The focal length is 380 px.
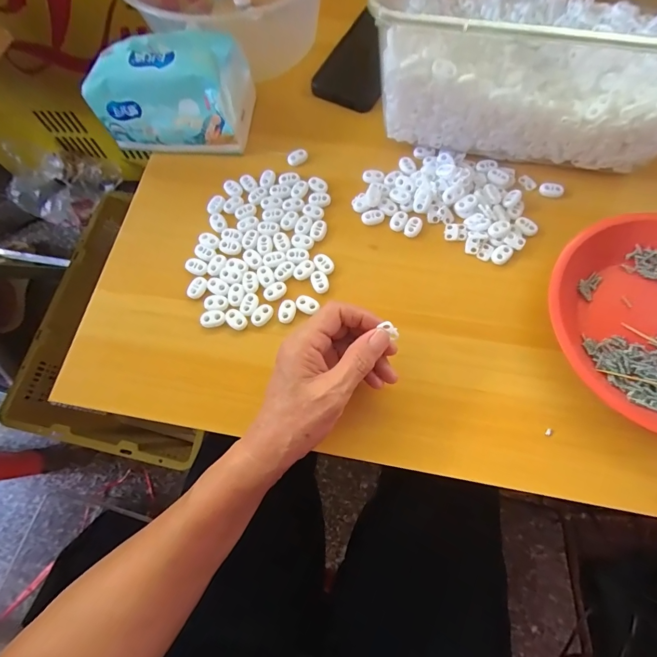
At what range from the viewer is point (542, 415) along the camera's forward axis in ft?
1.012

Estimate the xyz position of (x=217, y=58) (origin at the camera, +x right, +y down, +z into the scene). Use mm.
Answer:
(-103, -252, 351)

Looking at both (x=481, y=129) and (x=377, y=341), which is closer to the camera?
(x=377, y=341)

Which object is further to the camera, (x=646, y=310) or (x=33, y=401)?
(x=33, y=401)

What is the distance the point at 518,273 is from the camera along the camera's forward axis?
0.351 m

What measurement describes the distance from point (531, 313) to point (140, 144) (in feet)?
1.423

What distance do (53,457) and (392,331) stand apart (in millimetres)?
918

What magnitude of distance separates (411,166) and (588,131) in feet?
0.509

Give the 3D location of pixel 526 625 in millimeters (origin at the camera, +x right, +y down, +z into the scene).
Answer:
(362, 543, 688)

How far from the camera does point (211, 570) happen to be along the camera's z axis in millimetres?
288

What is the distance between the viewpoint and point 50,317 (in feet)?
2.220

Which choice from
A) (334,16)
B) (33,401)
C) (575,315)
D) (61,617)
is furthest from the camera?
(33,401)

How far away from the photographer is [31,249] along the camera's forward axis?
39.00 inches

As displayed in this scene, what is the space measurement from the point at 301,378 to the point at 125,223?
273 mm

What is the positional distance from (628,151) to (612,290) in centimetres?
13.2

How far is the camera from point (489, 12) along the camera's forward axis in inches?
16.60

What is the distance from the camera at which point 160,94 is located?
0.365 metres

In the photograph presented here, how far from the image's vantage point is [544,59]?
1.313ft

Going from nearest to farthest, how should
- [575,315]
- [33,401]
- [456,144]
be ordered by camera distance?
[575,315]
[456,144]
[33,401]

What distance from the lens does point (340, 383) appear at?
26.0cm

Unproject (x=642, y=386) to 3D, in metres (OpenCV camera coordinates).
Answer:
(0.256, 0.047, 0.307)

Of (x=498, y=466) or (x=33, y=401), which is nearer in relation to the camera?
(x=498, y=466)

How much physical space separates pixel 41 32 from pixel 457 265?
0.757 metres
